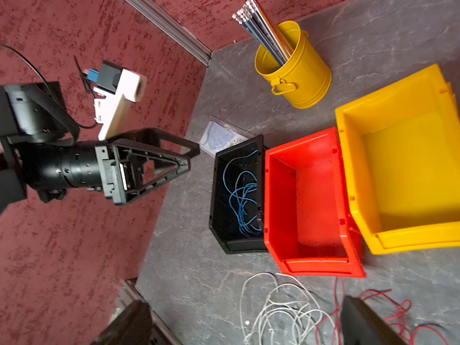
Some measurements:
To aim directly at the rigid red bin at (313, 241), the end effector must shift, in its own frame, down.
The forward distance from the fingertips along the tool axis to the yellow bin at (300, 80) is 0.386 m.
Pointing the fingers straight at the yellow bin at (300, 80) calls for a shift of 0.096 m to the right and 0.023 m up.
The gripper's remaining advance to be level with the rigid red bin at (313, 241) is 0.250 m.
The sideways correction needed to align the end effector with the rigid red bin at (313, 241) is 0.110 m to the right.
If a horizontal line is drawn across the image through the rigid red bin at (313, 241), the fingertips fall below it.
